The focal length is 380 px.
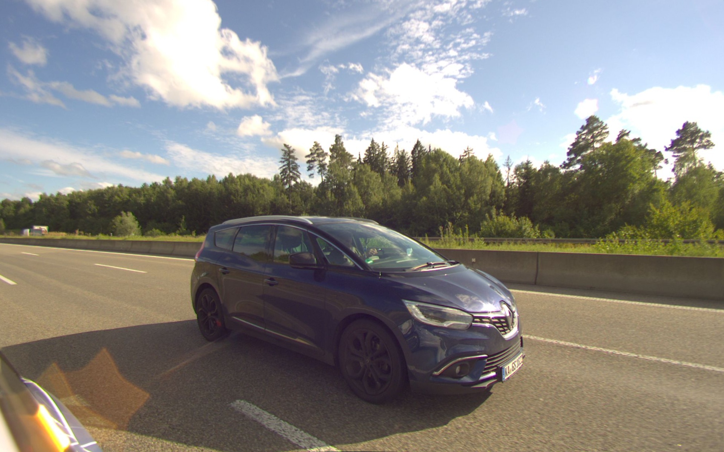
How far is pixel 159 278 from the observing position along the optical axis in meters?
11.7

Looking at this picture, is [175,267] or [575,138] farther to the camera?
[575,138]

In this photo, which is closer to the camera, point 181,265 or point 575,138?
point 181,265

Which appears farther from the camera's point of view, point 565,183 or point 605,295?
point 565,183

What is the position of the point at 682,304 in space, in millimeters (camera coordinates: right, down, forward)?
(5850, 1403, 6755)

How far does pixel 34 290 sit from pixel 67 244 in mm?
36592

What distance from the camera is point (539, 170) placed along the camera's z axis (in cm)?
5571

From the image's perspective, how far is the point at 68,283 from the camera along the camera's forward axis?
11.1 metres

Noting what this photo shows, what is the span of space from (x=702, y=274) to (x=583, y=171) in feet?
168

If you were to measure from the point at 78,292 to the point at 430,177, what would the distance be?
61.7 meters

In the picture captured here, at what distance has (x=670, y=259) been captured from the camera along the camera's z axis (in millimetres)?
7893

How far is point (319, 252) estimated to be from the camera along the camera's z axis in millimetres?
5989

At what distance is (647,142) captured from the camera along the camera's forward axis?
52434 mm

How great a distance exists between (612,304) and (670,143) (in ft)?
238

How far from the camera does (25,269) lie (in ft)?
52.2

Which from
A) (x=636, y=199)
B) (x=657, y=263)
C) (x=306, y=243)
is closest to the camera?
(x=306, y=243)

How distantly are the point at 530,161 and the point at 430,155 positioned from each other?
16.8 metres

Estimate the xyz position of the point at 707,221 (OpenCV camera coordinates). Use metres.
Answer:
(23.35, -0.23, 25.03)

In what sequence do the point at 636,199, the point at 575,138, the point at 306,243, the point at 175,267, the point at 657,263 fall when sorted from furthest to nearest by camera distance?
the point at 575,138, the point at 636,199, the point at 175,267, the point at 657,263, the point at 306,243

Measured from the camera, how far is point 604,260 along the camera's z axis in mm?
8664

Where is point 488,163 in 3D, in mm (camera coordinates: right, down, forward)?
(21480, -9684, 61137)

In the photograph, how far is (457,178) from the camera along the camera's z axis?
60.8 meters

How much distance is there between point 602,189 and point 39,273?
187 feet
